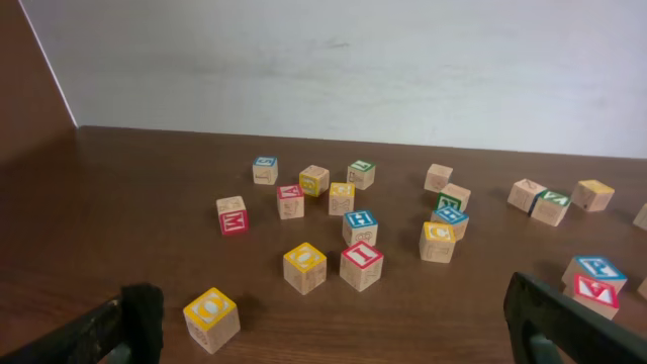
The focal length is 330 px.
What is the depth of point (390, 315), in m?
0.294
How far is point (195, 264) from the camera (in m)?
0.341
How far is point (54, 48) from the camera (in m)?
0.603
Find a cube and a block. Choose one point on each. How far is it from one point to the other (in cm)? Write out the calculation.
Cube: at (362, 259), depth ~ 31.2 cm
Block: at (212, 311), depth ~ 25.3 cm
Difference across the image ~ 12.6 cm
Depth difference = 31.2 - 25.3 = 5.9 cm
Total distance = sqrt(difference across the image**2 + depth difference**2) = sqrt(12.6**2 + 5.9**2) = 13.9 cm
